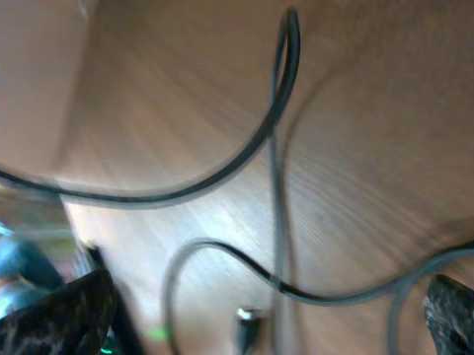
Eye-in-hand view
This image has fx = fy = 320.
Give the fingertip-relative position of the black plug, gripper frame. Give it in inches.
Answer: Left by 0.9 inches, down by 6.3 inches and forward by 5.2 inches.
